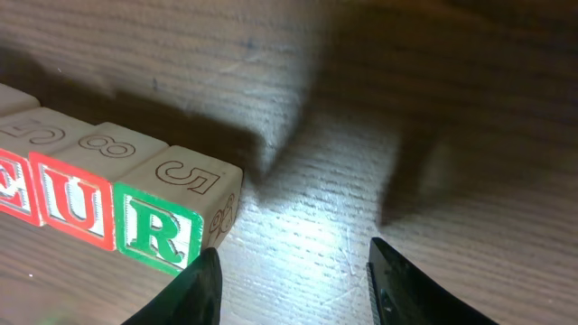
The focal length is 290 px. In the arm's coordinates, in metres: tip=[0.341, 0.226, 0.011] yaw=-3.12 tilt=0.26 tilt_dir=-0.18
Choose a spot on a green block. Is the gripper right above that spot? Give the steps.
Green block: at (159, 227)
Where the gripper would land: (299, 231)
Error right in the picture: about -0.035 m
Error up in the picture: about 0.020 m
Picture right, in the arm's axes = (cos(yaw), sin(yaw)) = (cos(-3.12), sin(-3.12)) = (-1.000, -0.022)
Picture up, in the arm's axes = (-sin(yaw), cos(yaw)) = (0.022, -1.000)
Move = error right * picture right + error up * picture up = -0.035 * (-1.000, -0.022) + 0.020 * (0.022, -1.000) = (0.035, -0.019) m
Goal = tip + move = (0.341, 0.226) + (0.035, -0.019) = (0.376, 0.207) m
Length of the move = sqrt(0.035^2 + (-0.019)^2) = 0.040 m
Lined up (within 0.02 m)? 0.040 >= 0.02, so no
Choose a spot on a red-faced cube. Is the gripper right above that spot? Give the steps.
Red-faced cube: at (75, 172)
Where the gripper would land: (299, 231)
Error right in the picture: about -0.059 m
Error up in the picture: about 0.033 m
Picture right, in the arm's axes = (cos(yaw), sin(yaw)) = (cos(-3.12), sin(-3.12)) = (-1.000, -0.022)
Picture up, in the arm's axes = (-sin(yaw), cos(yaw)) = (0.022, -1.000)
Move = error right * picture right + error up * picture up = -0.059 * (-1.000, -0.022) + 0.033 * (0.022, -1.000) = (0.060, -0.032) m
Goal = tip + move = (0.341, 0.226) + (0.060, -0.032) = (0.401, 0.194) m
Length of the move = sqrt(0.060^2 + (-0.032)^2) = 0.068 m
Lined up (within 0.02 m)? 0.068 >= 0.02, so no
